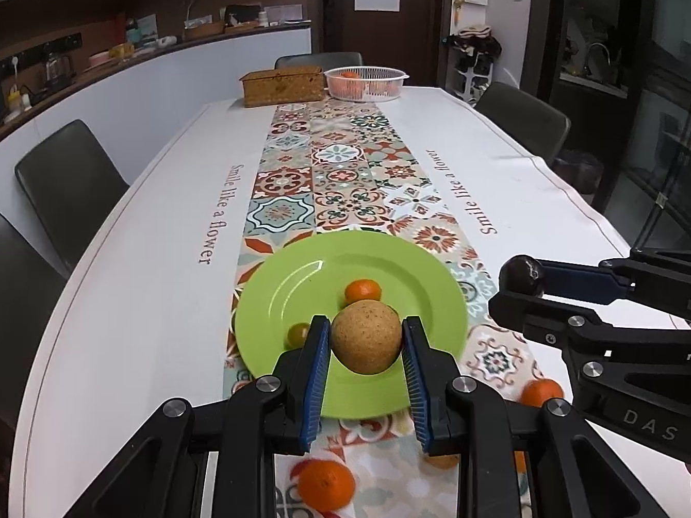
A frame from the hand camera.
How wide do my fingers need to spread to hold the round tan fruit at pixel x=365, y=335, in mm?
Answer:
It's about 26 millimetres across.
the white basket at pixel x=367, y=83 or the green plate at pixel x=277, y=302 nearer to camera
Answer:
That would be the green plate.
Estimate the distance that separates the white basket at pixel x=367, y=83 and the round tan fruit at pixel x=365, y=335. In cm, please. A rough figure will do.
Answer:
I'd say 89 centimetres.
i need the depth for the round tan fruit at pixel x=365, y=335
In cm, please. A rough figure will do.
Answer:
It's about 11 centimetres away.
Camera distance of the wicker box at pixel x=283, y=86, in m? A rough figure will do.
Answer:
The camera is 0.86 metres from the wicker box at pixel x=283, y=86.
